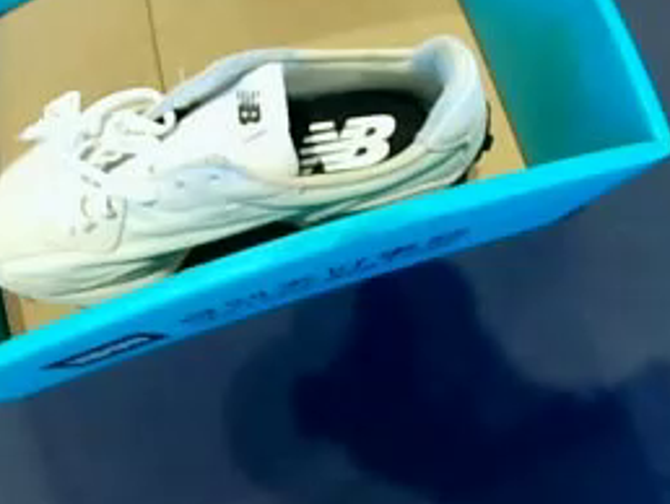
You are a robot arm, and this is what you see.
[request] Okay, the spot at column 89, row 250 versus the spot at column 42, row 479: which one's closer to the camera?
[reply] The spot at column 89, row 250.
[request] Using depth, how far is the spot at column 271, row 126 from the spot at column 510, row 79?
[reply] 6.9 inches.
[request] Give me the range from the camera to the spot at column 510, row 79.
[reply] 12.5 inches.
